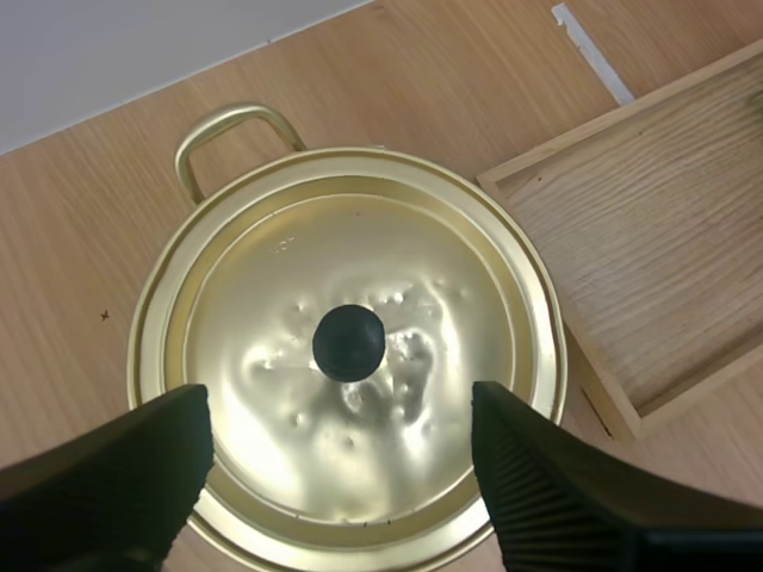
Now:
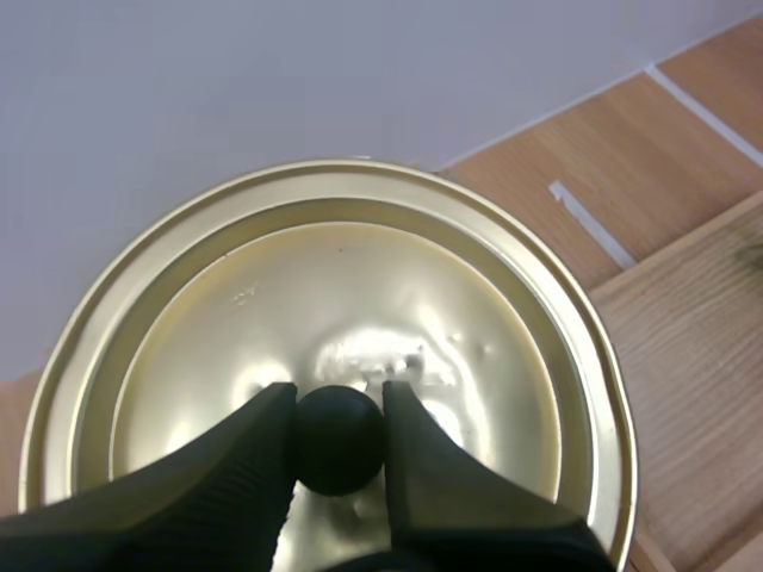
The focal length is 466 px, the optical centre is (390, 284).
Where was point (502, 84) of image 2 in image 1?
out of view
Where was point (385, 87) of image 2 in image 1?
out of view
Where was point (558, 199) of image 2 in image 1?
[560, 24]
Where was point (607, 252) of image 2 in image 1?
[607, 87]
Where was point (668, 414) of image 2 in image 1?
[647, 259]
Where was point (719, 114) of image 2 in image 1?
out of view
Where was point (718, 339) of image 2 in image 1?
[711, 187]
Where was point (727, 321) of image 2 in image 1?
[725, 169]
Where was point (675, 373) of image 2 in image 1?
[661, 219]
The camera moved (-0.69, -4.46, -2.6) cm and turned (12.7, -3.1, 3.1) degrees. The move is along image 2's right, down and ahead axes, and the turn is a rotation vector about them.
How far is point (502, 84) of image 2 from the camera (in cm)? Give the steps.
Match in image 1: out of view, so can't triangulate
Depth by eye ≈ 32.4 cm
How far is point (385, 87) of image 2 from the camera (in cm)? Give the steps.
Match in image 1: out of view, so can't triangulate
Depth by eye ≈ 26.3 cm
